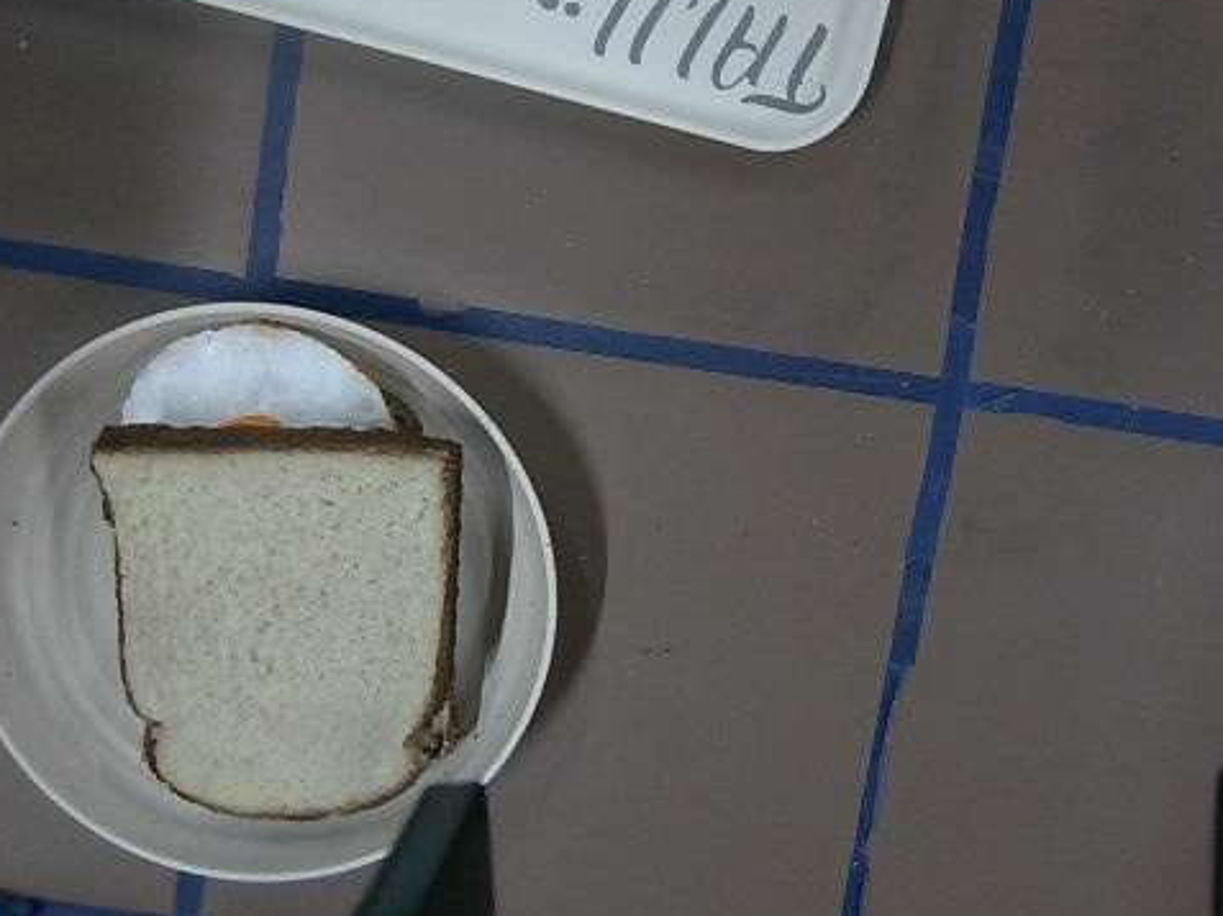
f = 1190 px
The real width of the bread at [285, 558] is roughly 4.3 inches.
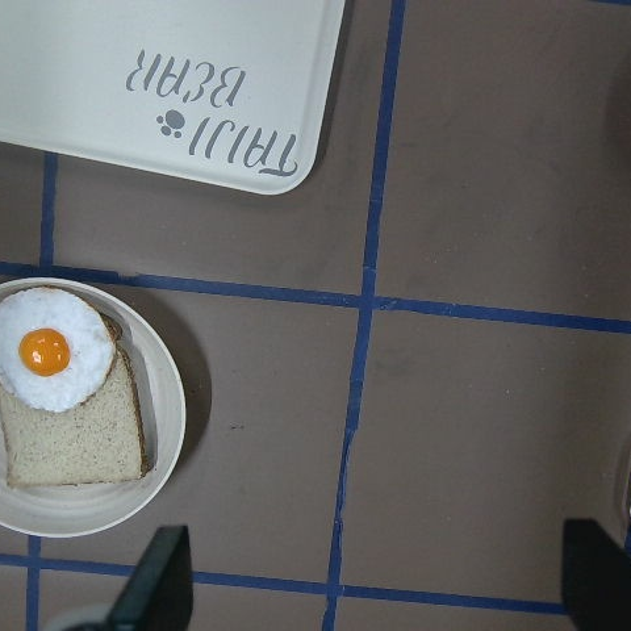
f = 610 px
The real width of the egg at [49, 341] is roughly 3.7 inches.
